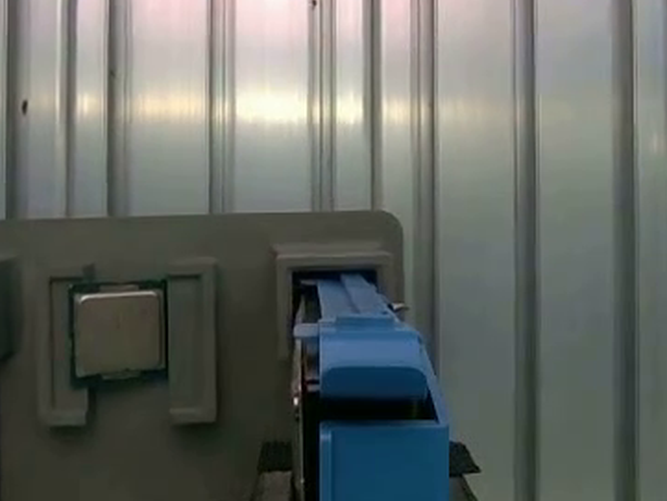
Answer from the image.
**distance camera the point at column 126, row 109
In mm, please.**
Looks like 283 millimeters.

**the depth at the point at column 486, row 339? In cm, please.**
Maybe 29.3 centimeters.

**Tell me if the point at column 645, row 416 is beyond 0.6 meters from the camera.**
no

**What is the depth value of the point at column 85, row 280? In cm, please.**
Roughly 26.8 centimeters.

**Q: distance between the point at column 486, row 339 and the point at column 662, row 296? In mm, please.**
~73 millimeters

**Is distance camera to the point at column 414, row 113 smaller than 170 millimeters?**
no

